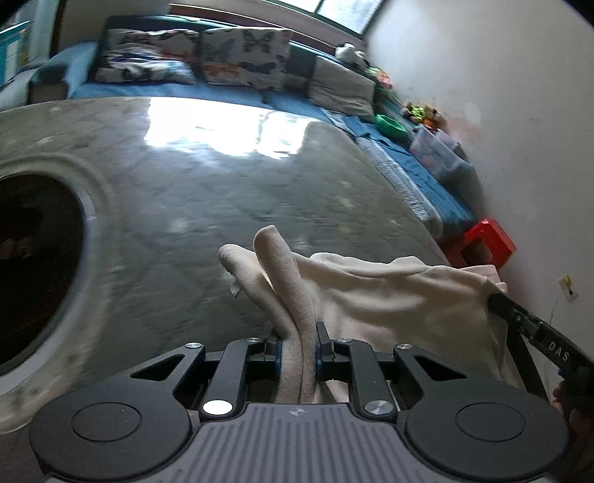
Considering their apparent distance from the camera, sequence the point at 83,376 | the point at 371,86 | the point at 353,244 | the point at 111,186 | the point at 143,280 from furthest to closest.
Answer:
the point at 371,86, the point at 353,244, the point at 111,186, the point at 143,280, the point at 83,376

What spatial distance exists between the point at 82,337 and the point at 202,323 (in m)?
0.09

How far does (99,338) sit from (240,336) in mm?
101

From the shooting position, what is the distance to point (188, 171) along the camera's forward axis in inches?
10.82

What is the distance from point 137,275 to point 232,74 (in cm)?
164.5

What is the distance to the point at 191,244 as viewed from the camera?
220 millimetres

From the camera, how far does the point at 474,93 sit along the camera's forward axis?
1403 millimetres

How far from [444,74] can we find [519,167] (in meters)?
0.96

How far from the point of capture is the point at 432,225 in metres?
1.27

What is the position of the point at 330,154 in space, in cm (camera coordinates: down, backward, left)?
(-18.5, -44.7, -5.6)

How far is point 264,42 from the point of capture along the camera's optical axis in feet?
4.27

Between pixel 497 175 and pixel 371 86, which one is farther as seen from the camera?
pixel 371 86

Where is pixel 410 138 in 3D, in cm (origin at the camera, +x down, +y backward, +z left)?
(-90.8, -175.2, -82.5)

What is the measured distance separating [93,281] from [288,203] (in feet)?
0.72

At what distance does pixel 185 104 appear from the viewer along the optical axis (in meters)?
0.37

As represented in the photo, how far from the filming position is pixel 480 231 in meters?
1.29

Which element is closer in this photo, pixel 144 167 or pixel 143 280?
pixel 143 280

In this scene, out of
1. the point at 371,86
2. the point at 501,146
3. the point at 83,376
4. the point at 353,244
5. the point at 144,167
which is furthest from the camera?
the point at 371,86

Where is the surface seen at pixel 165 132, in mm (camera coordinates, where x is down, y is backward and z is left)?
(-172, -304, 176)

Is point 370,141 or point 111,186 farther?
point 370,141

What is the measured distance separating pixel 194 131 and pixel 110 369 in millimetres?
318

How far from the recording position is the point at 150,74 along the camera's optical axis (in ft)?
3.28

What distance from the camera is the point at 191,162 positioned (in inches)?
11.27
